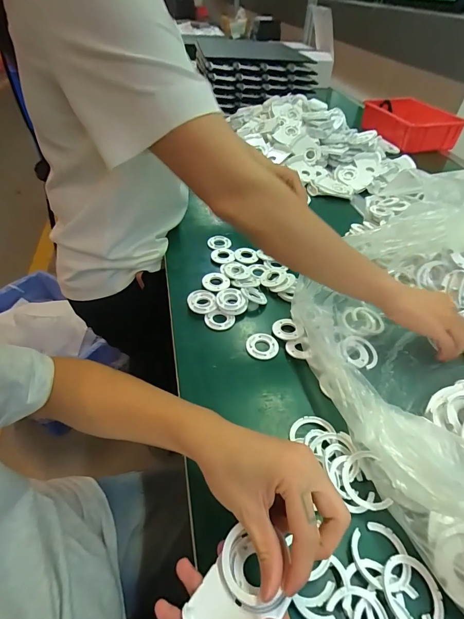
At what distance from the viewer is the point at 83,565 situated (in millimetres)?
385

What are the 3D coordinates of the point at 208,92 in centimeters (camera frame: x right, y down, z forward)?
(-2.4, -22.0, 33.5)

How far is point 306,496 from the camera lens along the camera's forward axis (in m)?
0.226

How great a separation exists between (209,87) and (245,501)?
0.375 m

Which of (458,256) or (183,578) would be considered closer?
(183,578)

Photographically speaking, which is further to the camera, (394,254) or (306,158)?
(306,158)

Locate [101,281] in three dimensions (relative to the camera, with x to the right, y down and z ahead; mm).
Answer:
(-234, -50, 588)

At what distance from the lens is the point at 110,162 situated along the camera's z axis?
39.9 cm

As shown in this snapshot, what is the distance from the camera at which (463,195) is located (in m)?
0.594

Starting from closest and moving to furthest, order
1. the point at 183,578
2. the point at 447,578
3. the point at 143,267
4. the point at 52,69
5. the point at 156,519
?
the point at 183,578
the point at 447,578
the point at 52,69
the point at 156,519
the point at 143,267

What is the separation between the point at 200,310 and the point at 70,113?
0.301 meters

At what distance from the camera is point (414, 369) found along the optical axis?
0.450 metres

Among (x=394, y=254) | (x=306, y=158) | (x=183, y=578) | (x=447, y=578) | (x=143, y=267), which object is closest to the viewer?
(x=183, y=578)

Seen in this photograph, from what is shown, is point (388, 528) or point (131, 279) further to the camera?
point (131, 279)

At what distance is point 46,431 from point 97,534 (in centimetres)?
91.0

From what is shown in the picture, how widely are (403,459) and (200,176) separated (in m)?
0.339

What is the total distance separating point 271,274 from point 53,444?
3.498ft

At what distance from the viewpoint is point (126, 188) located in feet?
1.632

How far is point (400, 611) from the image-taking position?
26.5 cm

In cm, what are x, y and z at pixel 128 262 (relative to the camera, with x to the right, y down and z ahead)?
(-17.7, -8.1, 56.5)

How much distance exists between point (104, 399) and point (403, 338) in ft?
1.347

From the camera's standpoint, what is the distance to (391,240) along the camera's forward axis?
1.583 feet

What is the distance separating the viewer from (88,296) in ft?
2.021
